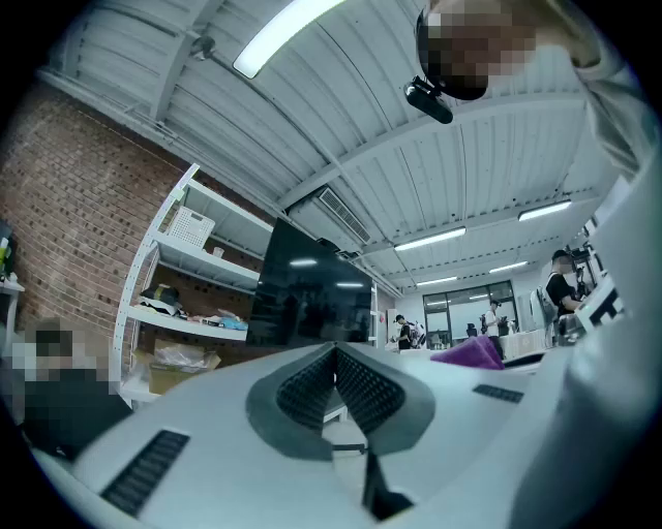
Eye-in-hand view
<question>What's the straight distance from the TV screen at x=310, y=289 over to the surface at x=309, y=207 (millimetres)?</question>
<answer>~1304 mm</answer>
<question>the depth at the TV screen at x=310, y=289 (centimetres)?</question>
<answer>~96.6 cm</answer>
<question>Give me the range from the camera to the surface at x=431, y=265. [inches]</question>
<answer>~148.0 in</answer>
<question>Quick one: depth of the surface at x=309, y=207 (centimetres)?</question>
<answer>~189.6 cm</answer>
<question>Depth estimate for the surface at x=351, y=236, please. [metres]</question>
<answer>~2.510 m</answer>
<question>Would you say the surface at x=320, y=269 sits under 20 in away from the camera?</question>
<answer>no</answer>
